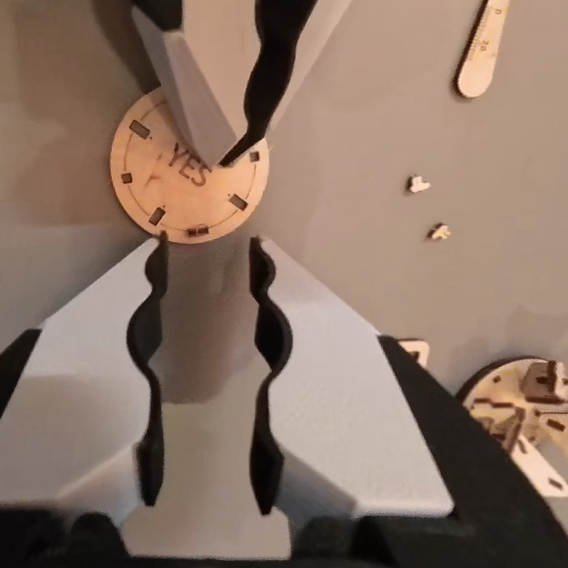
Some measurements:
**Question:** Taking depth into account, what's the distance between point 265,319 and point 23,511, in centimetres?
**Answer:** 6.3 centimetres

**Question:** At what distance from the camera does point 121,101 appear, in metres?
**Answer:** 0.138 metres

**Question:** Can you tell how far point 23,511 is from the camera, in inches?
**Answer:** 2.2 inches

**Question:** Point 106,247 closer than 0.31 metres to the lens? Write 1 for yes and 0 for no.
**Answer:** 1

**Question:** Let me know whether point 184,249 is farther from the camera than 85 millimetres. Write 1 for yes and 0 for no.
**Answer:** 1

